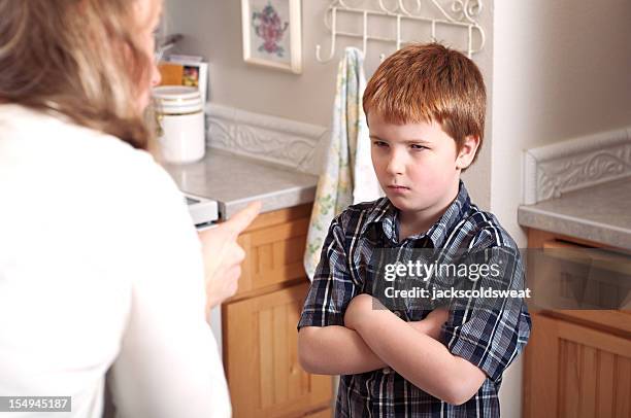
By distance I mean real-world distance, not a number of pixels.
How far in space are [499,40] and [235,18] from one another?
3.05ft

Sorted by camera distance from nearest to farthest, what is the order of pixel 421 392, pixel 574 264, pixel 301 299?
pixel 421 392
pixel 574 264
pixel 301 299

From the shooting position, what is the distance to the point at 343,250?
1495 millimetres

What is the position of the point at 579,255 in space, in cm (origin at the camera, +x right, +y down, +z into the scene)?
(56, 10, 206)

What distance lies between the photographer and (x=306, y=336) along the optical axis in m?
1.48

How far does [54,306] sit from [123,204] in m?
0.11

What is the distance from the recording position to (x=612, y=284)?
203 cm

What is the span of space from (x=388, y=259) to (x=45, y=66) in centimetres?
71

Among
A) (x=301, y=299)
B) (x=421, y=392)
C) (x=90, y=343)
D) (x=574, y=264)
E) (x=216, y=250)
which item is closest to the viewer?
(x=90, y=343)

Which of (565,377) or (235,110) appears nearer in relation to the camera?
(565,377)

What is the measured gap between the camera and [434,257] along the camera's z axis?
1.43 metres

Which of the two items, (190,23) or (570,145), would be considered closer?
(570,145)

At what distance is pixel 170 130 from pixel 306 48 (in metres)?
0.46

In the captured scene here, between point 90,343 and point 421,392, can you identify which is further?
point 421,392

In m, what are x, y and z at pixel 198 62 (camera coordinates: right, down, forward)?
(-0.34, -0.43, 2.84)

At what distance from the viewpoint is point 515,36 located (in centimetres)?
207

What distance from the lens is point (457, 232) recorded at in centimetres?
142

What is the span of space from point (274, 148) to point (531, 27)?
0.85 metres

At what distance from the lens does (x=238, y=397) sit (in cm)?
242

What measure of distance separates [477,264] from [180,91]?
5.04ft

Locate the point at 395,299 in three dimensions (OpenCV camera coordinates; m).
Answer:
(0.12, 0.13, 1.43)

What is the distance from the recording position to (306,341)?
1.48 m

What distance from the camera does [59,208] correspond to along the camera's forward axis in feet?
2.78
